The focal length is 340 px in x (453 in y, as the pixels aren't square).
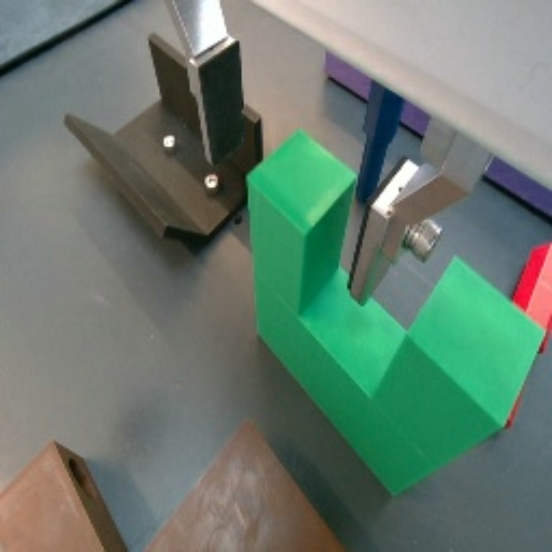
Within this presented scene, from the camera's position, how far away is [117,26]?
36.5 centimetres

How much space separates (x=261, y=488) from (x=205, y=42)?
137 mm

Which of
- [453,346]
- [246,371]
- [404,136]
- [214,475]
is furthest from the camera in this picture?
[404,136]

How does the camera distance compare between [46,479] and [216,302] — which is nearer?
[46,479]

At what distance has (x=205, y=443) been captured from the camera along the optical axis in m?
0.183

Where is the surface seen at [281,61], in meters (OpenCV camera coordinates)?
(0.011, -0.160, 0.332)

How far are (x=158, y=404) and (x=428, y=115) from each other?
0.844 feet

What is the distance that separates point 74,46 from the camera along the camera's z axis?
349mm

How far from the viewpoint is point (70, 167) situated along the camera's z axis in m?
0.274

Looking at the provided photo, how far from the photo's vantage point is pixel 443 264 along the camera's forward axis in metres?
0.230

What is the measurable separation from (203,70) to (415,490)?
178 mm

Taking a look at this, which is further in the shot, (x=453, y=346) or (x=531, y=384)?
(x=531, y=384)

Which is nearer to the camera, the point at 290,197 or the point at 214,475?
the point at 290,197

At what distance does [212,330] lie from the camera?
0.692 feet

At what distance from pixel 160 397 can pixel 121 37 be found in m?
0.308

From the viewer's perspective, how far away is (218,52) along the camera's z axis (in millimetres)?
124

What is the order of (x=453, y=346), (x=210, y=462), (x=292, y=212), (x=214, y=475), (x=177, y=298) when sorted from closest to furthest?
(x=453, y=346), (x=292, y=212), (x=214, y=475), (x=210, y=462), (x=177, y=298)

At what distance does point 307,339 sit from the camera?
0.158 metres

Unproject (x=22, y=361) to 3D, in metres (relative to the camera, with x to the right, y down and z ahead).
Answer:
(-0.151, 0.039, 0.204)

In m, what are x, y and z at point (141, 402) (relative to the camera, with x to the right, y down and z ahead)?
(-0.074, 0.055, 0.192)

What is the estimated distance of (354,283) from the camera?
0.140 meters

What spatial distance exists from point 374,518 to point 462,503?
0.151 feet

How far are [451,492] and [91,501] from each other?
178 millimetres
